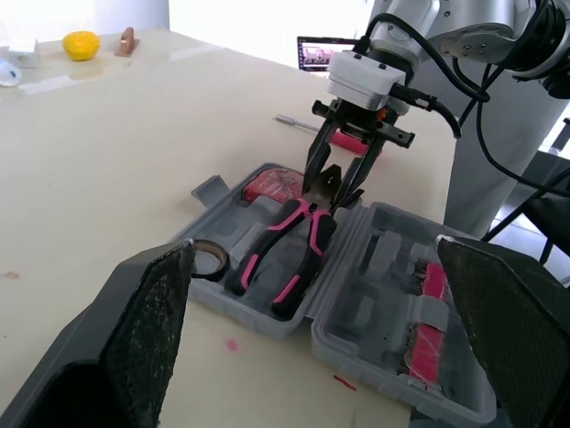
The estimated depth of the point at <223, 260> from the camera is 27.0 cm.
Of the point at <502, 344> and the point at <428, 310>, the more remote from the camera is the point at <428, 310>.
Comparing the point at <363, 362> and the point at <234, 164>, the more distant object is the point at <234, 164>.
